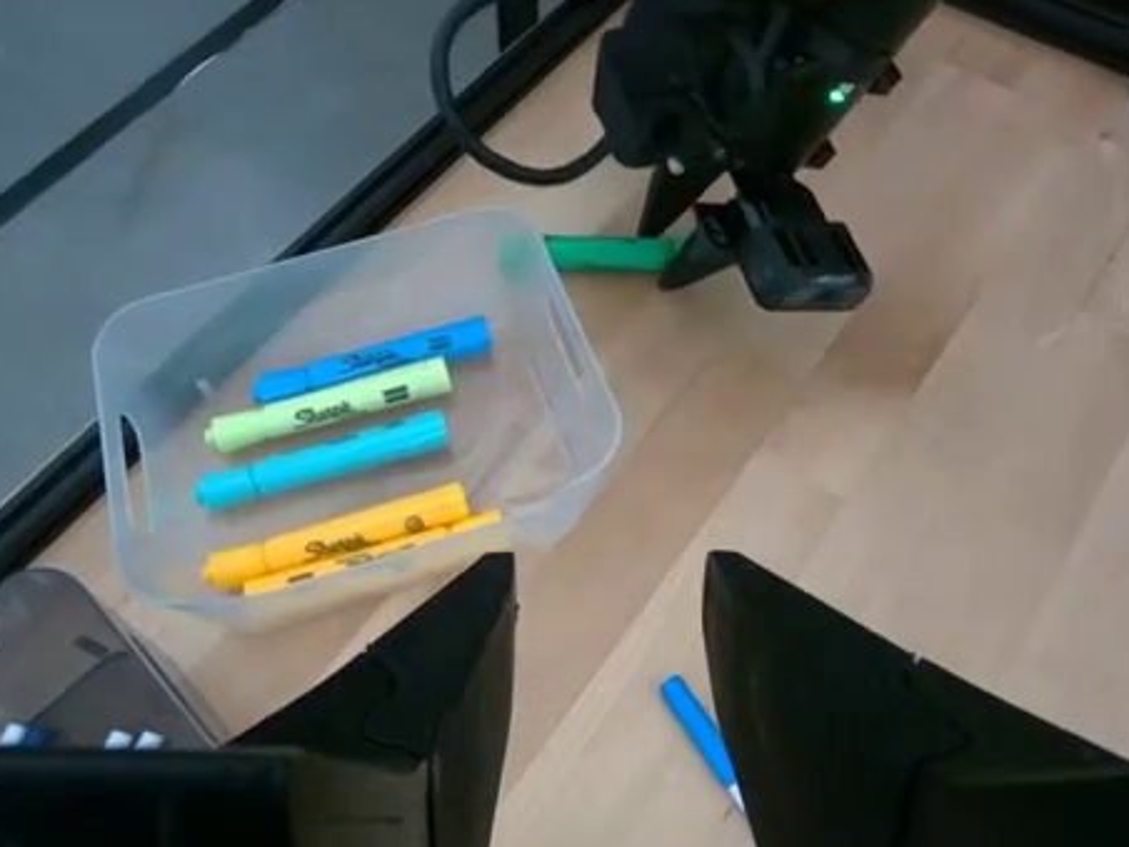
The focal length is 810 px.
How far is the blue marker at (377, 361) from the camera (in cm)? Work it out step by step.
Actual size: about 11.9 cm
Edge pixels: (254, 392), (489, 333)
Apparent size = sqrt((489 - 254)^2 + (392 - 333)^2) = 242 px
Depth = focal length * actual size / apparent size = 810 * 11.9 / 242 = 39.8 cm
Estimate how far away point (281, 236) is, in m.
1.569
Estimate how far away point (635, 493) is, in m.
0.388
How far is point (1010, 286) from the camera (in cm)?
43.5
